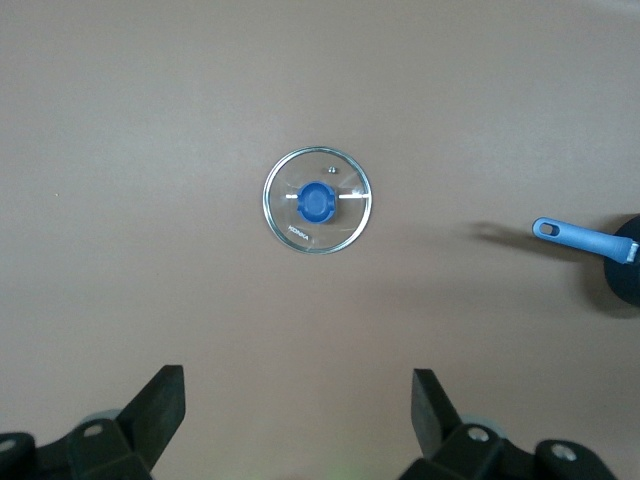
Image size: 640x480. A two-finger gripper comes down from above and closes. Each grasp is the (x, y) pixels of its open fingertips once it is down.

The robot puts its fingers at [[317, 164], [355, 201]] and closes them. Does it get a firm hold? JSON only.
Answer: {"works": false, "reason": "slips"}

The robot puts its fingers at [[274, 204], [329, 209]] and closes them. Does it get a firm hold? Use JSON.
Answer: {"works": false, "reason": "finger_hits_object"}

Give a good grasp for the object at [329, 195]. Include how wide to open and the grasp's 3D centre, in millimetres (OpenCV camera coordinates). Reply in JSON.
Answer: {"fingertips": [[298, 183], [335, 221]], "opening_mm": 81, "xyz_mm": [-10, -65, 597]}

